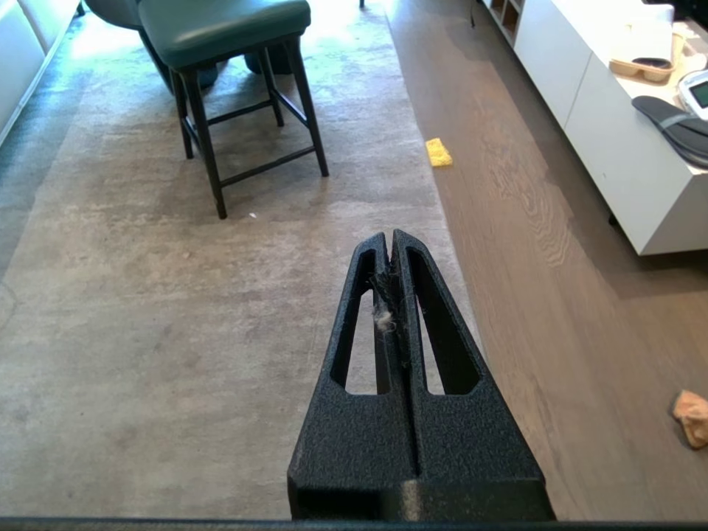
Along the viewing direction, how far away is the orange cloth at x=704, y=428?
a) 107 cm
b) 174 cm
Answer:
a
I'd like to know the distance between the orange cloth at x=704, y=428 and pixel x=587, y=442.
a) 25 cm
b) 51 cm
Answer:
a
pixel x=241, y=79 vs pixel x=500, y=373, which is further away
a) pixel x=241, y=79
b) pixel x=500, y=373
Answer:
a
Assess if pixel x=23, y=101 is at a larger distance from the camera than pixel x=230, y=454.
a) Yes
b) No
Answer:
a
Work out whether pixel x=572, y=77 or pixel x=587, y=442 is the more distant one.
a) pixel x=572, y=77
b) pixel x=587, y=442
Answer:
a
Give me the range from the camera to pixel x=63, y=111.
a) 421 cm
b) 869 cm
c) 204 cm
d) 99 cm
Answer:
c
